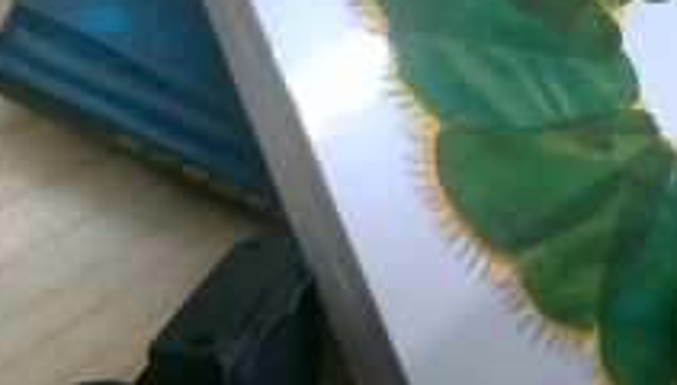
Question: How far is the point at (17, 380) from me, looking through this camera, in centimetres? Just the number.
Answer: 10.4

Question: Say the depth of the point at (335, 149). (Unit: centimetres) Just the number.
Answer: 7.6

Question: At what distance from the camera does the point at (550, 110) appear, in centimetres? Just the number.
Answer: 10.1

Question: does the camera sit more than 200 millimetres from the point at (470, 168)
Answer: Nope

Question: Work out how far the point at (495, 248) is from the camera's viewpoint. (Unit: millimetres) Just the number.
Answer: 90

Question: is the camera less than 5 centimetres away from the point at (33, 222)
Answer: Nope

